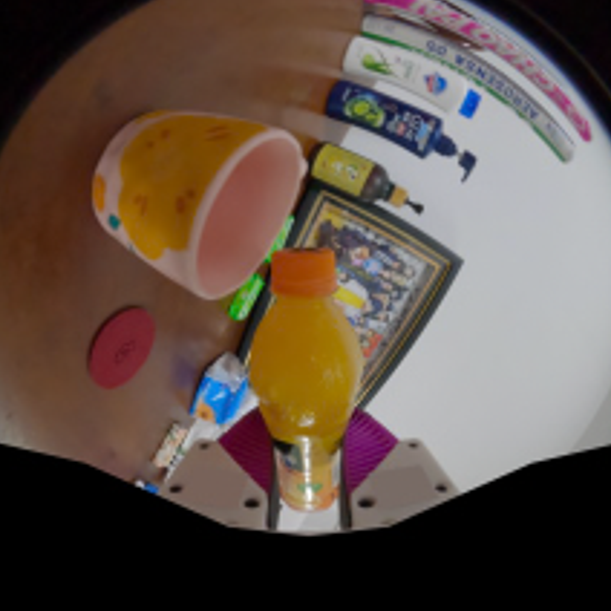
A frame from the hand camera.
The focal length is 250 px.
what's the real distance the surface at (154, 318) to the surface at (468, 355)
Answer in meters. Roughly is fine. 0.70 m
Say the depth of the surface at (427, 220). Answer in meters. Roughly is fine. 0.50 m
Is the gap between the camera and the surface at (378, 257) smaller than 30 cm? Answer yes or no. no
